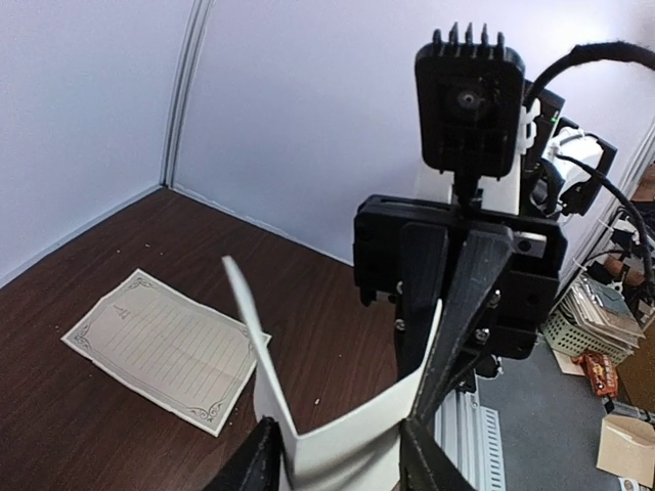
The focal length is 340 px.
What's the z-distance of the spot at pixel (199, 399) from the camera?
a: 0.382 meters
b: 2.993 meters
c: 0.758 meters
d: 1.506 meters
a
So how far away from us is the spot at pixel (209, 272) in this picture?
a: 0.585 meters
b: 1.160 meters
a
Please tell me the depth of the spot at pixel (115, 190) as seen from the camera.
a: 1.133 meters
b: 0.634 meters
b
Which lies at the greater depth: the spot at pixel (112, 104) or the spot at pixel (126, 20)?
a: the spot at pixel (126, 20)
b: the spot at pixel (112, 104)
b
